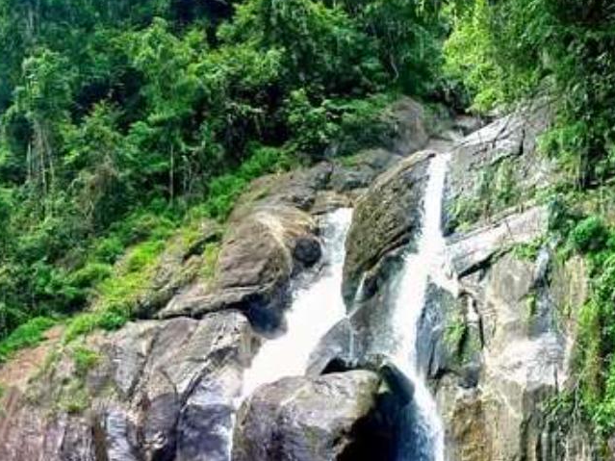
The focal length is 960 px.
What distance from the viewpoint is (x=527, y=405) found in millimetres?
18154

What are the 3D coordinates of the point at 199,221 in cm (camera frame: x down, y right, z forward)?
(-28, -342, 3016)

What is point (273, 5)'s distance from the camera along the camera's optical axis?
32653 millimetres

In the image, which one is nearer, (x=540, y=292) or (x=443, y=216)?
(x=540, y=292)

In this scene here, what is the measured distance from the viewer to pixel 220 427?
73.4 ft

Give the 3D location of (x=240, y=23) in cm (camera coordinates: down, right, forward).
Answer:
(-741, -243, 3440)

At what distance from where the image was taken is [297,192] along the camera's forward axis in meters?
29.7

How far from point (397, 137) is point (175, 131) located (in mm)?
7581

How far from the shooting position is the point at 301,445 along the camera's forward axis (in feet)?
56.1

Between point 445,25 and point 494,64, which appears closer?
point 494,64

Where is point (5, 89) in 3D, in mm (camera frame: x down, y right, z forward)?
(-6156, -13087, 40574)

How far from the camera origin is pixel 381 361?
2085 centimetres

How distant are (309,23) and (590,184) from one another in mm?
16574

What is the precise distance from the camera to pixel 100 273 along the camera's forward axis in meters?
29.8

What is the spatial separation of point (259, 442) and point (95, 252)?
15.1 meters

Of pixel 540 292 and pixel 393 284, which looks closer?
pixel 540 292

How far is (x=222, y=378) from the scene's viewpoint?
901 inches

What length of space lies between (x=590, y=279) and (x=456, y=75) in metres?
17.1

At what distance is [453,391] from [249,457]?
15.2 ft

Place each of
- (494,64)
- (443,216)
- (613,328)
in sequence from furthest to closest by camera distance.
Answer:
1. (443,216)
2. (494,64)
3. (613,328)

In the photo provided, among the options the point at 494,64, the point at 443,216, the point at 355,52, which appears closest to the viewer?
the point at 494,64

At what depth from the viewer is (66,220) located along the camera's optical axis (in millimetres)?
31860

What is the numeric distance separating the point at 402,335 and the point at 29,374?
435 inches
